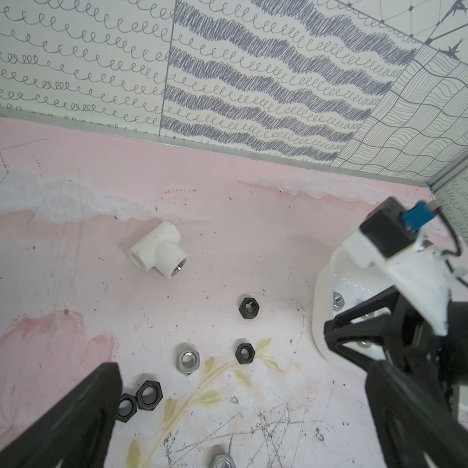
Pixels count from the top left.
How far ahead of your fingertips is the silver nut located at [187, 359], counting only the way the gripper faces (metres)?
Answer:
0.138 metres.
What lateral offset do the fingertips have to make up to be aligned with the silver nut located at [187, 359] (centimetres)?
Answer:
Roughly 6.4 centimetres to the left for the silver nut located at [187, 359].
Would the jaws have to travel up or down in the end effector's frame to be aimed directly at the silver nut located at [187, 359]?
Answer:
In the gripper's own frame, pointing straight at the silver nut located at [187, 359] requires the gripper to move down.
